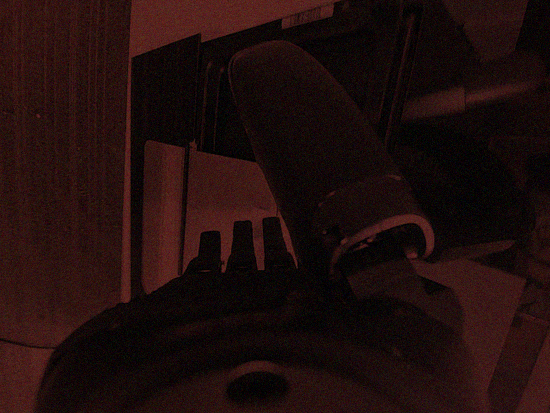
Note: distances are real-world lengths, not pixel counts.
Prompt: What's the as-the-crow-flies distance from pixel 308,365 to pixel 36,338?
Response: Roughly 83.8 centimetres

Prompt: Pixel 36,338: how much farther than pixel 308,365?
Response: Roughly 55.0 centimetres

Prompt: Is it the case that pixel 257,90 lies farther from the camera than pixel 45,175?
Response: No

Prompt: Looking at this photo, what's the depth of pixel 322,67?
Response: Roughly 8.3 centimetres

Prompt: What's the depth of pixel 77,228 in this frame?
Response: Roughly 60.0 centimetres

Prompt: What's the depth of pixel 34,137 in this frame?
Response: Roughly 49.9 centimetres

